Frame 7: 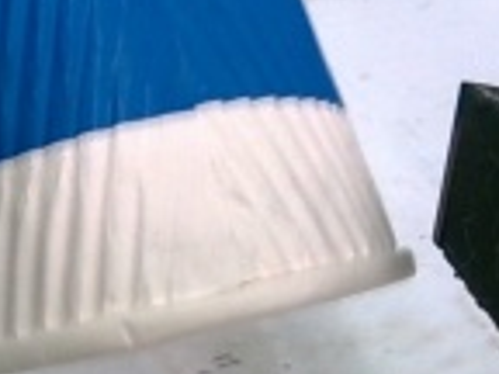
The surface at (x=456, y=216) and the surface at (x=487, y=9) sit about 0.409 m from each other.
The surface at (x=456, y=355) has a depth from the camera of 0.285 m.
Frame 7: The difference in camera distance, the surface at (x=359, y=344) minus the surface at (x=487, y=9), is -0.212 m.
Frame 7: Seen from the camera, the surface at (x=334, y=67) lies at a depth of 0.413 m.
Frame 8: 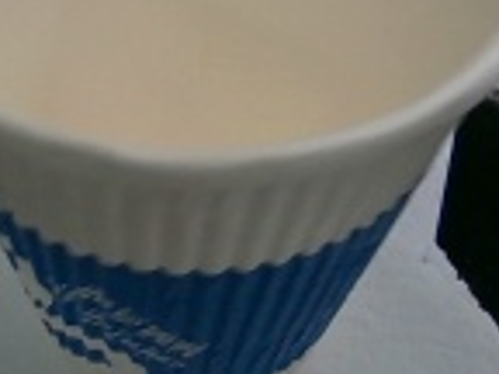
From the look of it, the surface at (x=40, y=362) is 0.146 m from the camera.
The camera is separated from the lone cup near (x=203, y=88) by 0.117 m.
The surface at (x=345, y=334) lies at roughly 0.157 m from the camera.
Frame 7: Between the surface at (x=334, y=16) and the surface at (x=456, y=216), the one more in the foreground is the surface at (x=456, y=216).
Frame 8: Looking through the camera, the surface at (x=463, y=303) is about 0.164 m away.
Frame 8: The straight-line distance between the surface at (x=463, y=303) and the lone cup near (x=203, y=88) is 0.078 m.
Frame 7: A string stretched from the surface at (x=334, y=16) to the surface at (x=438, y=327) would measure 0.224 m.
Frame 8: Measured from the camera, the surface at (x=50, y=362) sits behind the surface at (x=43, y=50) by 0.047 m.
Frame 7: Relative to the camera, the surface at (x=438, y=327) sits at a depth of 0.293 m.
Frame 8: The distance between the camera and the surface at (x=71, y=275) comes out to 0.095 m.
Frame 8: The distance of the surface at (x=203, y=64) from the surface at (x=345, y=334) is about 0.068 m.
